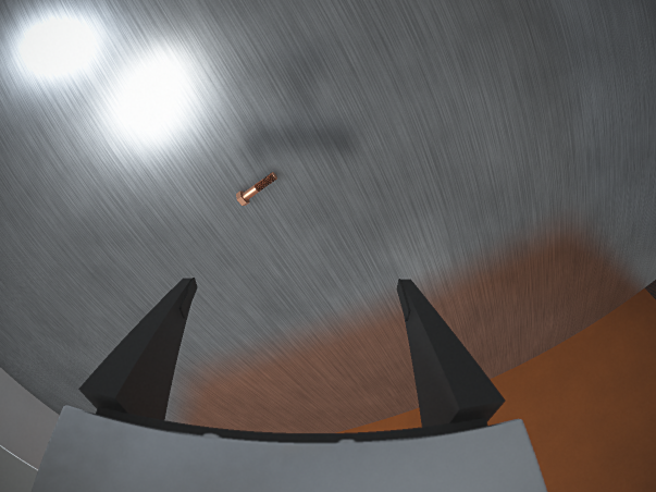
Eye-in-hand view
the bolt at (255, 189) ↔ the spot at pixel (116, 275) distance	161 millimetres
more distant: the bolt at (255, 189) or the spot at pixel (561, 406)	The spot at pixel (561, 406)
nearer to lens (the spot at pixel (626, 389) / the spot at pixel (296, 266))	The spot at pixel (296, 266)
